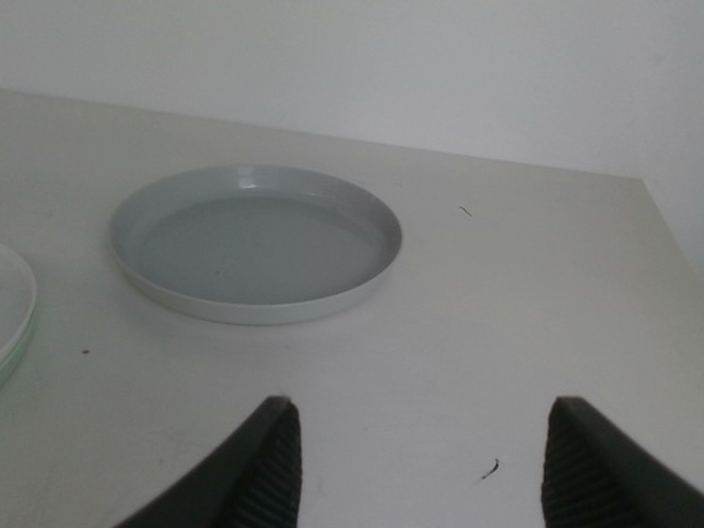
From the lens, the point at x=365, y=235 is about 18.7 inches away.
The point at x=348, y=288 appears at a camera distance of 16.4 inches.
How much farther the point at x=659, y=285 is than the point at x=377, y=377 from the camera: 4.1 inches.
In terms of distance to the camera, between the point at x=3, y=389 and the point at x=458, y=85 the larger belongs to the point at x=458, y=85.
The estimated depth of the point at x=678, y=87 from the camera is 22.2 inches.
